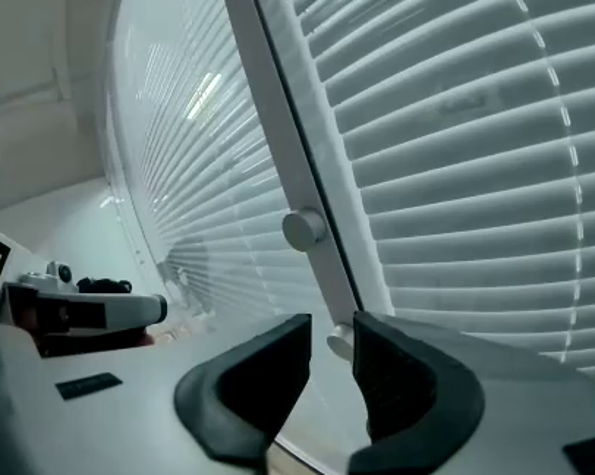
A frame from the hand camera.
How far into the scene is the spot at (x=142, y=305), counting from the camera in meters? Estimated at 0.168 m.
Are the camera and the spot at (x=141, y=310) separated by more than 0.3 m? no
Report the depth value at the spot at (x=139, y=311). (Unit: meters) Around 0.166 m.
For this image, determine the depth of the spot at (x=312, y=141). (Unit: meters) 0.154 m from the camera.
